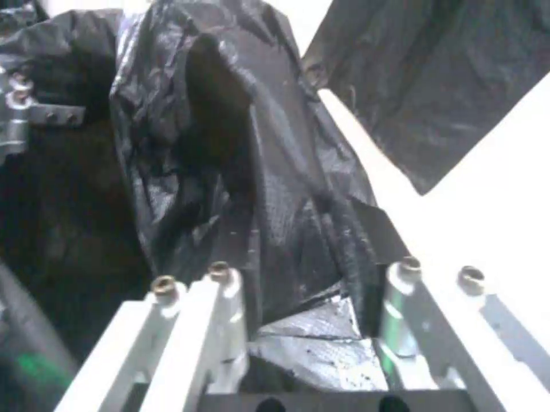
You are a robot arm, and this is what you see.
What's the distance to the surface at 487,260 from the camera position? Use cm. 36 centimetres.
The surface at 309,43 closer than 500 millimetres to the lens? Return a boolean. True
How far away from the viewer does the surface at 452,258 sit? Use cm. 38 centimetres.
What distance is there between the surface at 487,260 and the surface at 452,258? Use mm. 38 millimetres.
